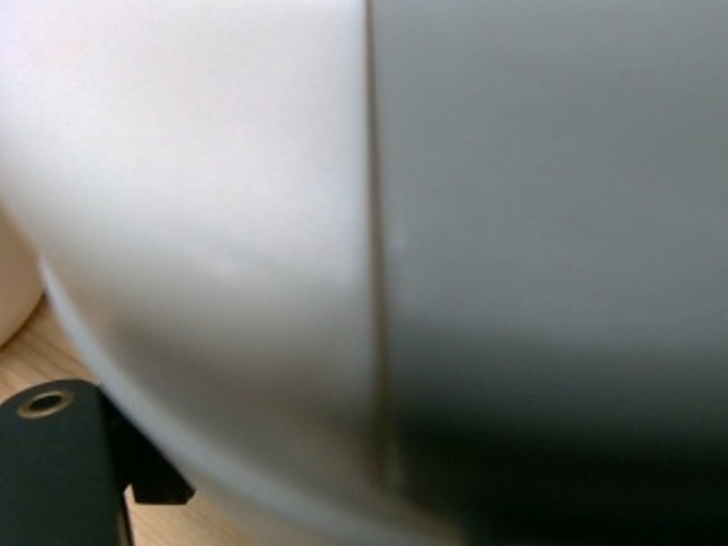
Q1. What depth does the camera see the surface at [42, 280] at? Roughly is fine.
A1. 17 centimeters

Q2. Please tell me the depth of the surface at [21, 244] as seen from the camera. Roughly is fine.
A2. 16 centimeters

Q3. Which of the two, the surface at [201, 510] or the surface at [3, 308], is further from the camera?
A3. the surface at [3, 308]

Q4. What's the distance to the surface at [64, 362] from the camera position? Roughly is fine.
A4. 16 centimeters

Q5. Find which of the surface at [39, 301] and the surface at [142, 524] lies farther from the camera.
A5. the surface at [39, 301]

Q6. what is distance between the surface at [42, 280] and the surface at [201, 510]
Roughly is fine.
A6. 11 centimeters

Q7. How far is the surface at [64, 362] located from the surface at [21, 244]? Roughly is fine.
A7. 4 centimeters

